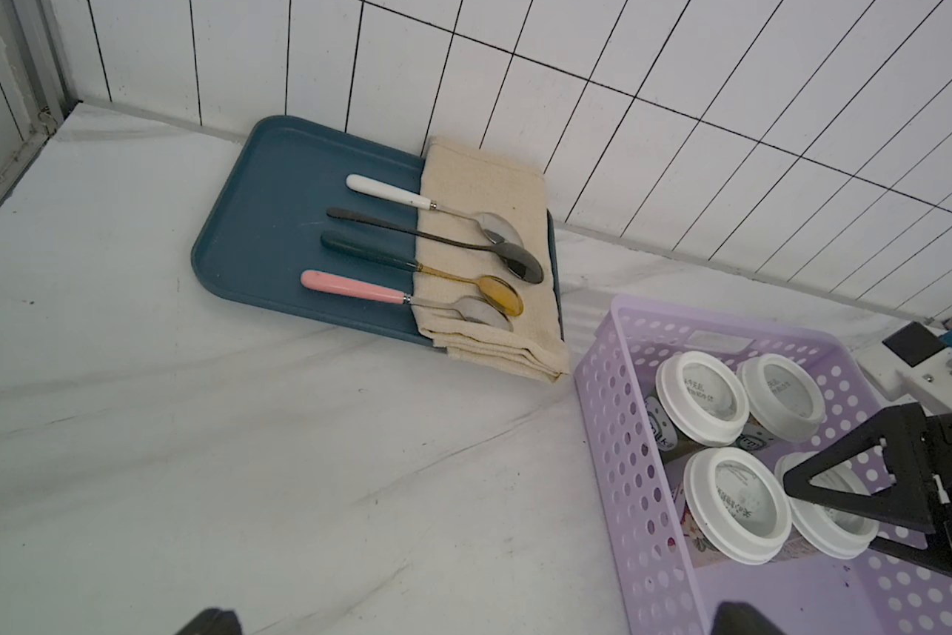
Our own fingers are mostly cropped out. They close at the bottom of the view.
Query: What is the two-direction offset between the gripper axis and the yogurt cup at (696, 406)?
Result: right 6.6 inches, down 4.3 inches
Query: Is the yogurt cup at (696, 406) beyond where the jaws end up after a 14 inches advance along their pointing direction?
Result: no
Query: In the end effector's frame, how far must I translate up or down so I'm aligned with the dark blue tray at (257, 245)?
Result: down 1.2 inches
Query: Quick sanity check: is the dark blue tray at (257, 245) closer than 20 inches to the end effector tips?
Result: yes
